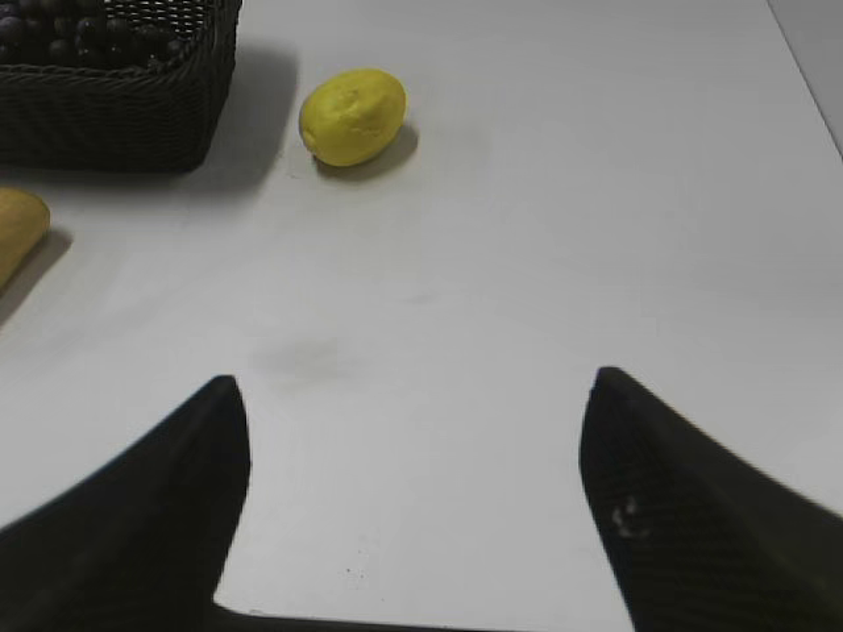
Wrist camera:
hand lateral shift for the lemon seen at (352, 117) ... 3.8 centimeters left
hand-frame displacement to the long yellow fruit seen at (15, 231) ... 23.4 centimeters left, 5.3 centimeters down, 27.3 centimeters forward
